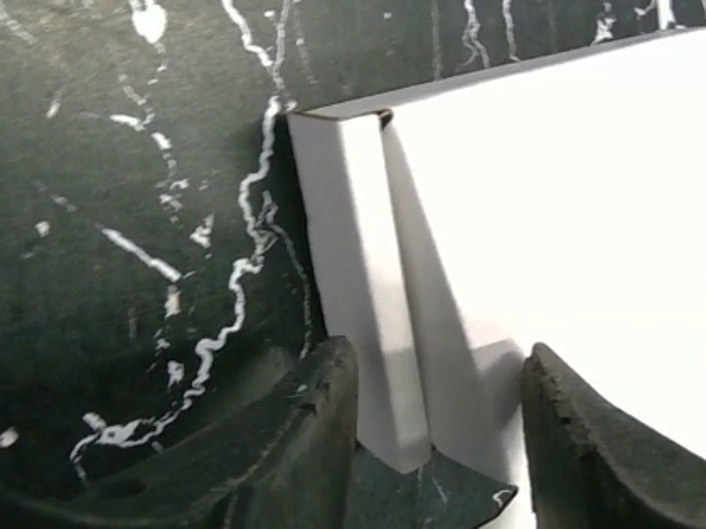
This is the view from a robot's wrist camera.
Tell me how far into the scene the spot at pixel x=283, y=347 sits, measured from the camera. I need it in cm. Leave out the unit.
16.9
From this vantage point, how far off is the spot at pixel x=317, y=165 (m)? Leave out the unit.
0.151
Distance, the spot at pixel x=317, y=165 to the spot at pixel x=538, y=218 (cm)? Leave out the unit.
4.9
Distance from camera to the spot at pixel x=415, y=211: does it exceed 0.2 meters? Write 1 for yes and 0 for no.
0
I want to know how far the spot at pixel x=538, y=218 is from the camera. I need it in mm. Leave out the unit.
157
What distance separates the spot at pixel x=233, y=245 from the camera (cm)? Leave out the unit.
15.8
